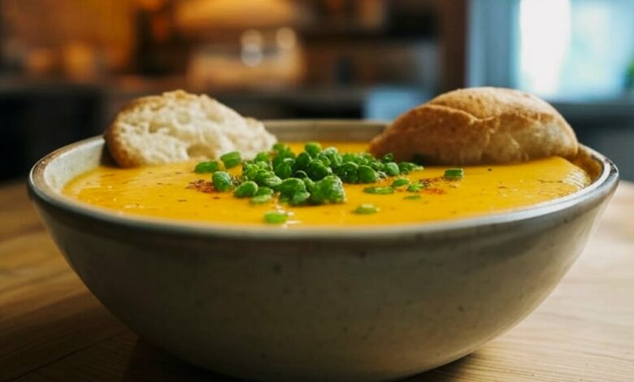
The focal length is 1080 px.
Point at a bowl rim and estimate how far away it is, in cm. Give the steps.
Pixel: (311, 233)
Endpoints: (31, 197), (604, 197)
Apparent span = 604 - 31 = 573 px
Actual span ≈ 15.1 cm
Depth = focal length · actual span / apparent span = 1080 · 15.1 / 573 = 28.5 cm
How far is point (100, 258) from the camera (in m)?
0.30
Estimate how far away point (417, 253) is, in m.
0.28
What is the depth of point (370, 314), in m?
0.29
